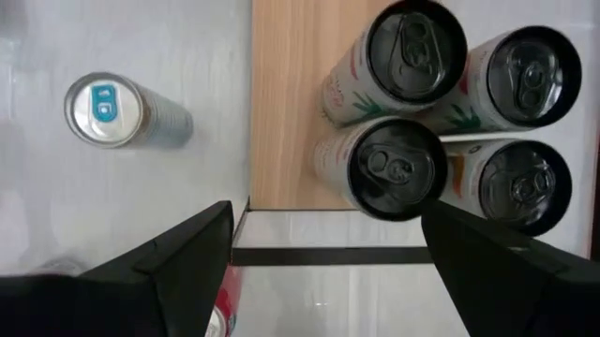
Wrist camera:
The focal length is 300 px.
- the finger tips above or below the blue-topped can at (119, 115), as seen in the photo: Below.
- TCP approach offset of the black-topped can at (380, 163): 0.053m.
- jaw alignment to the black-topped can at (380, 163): 0.031m right and 0.003m up.
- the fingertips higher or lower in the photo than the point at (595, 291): Higher.
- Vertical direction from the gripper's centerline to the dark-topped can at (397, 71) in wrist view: Up.
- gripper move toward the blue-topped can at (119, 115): 0.133m left, 0.017m up and 0.109m forward.
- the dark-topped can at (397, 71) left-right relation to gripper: Right.
